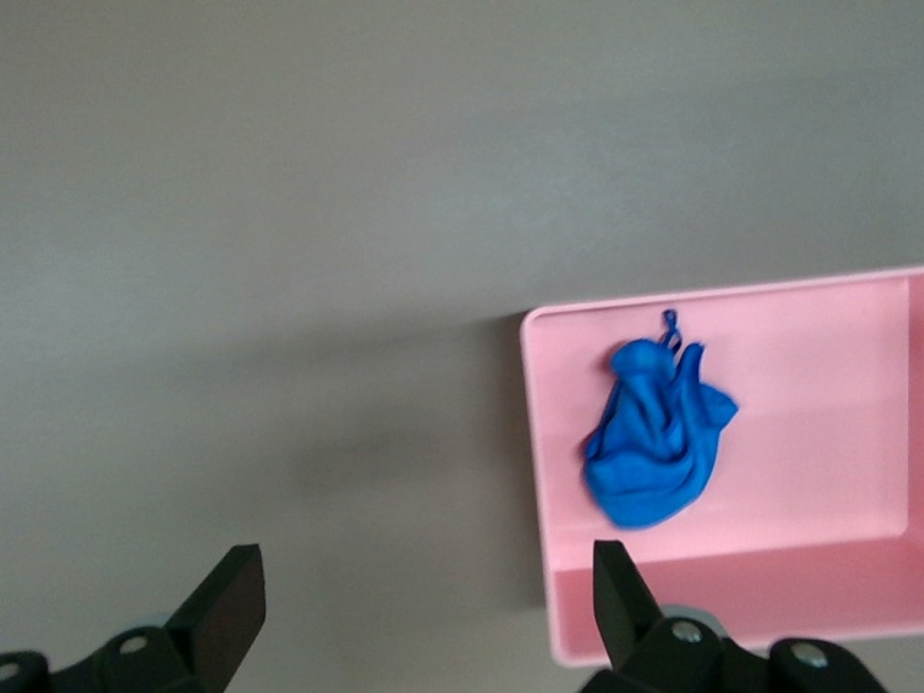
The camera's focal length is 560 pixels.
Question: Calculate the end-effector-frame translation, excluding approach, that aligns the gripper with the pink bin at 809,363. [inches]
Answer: Right: 11.1 inches, up: 0.7 inches

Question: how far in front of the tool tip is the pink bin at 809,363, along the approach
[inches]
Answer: 10.6 inches

